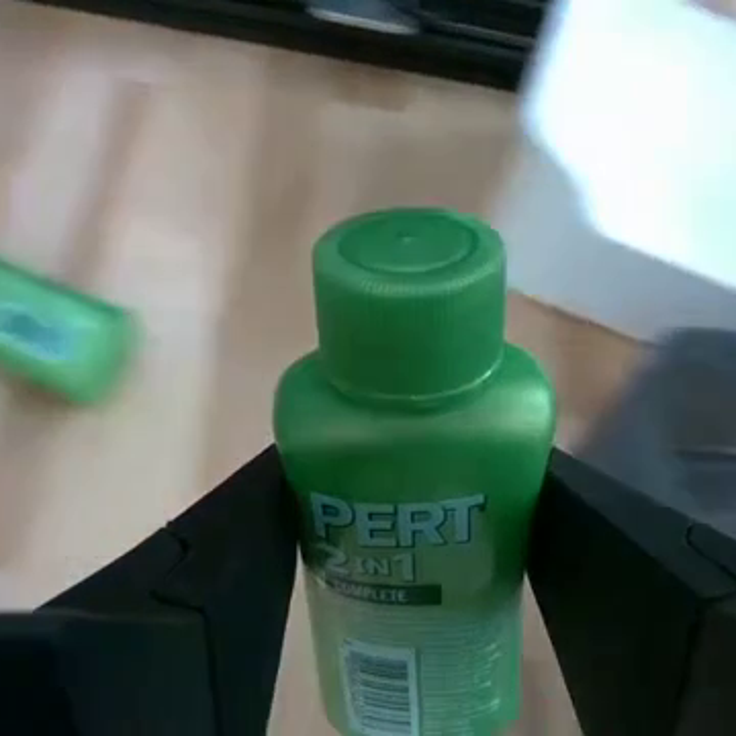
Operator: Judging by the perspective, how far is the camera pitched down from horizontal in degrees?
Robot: Approximately 59 deg
